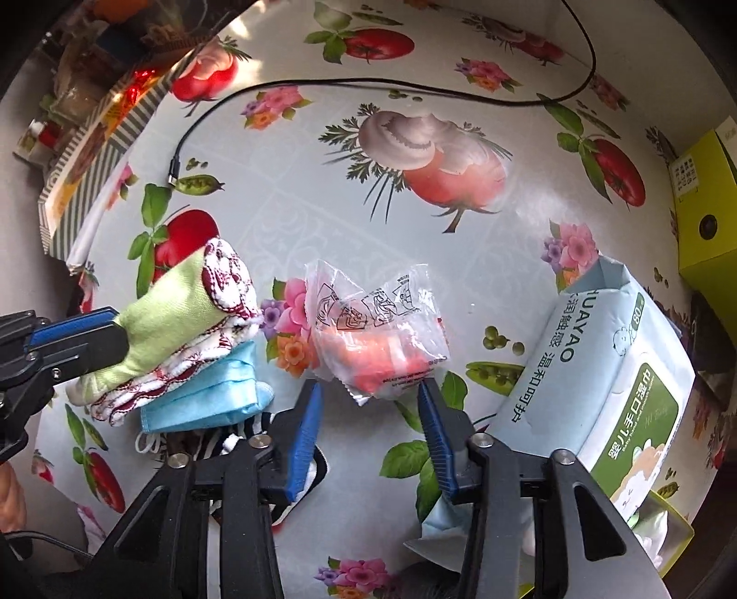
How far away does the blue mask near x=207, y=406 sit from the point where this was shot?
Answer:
Around 4.5 inches
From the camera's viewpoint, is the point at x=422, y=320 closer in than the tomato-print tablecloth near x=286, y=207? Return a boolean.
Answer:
True
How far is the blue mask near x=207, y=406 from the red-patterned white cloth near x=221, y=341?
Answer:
Around 1.5 inches
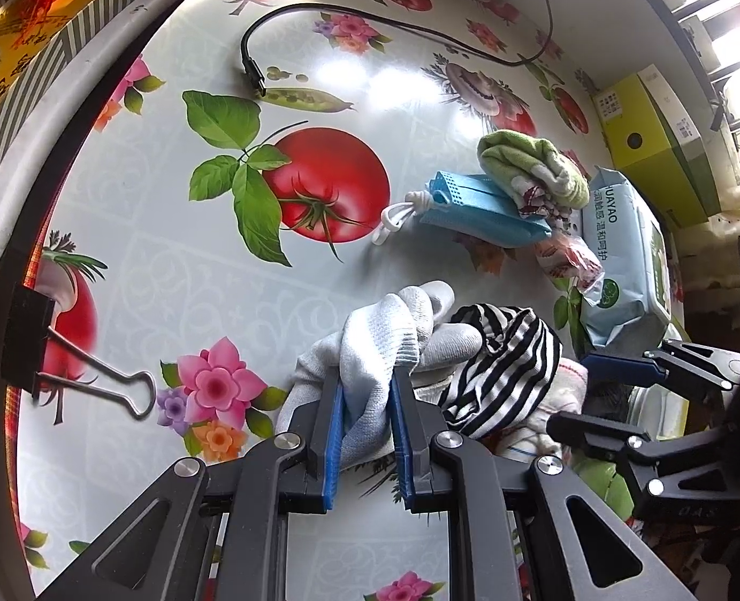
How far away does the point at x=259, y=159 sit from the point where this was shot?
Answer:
Around 5.9 inches
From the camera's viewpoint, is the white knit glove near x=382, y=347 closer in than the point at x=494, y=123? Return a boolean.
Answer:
True
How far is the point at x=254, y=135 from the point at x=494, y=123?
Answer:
Around 7.3 inches
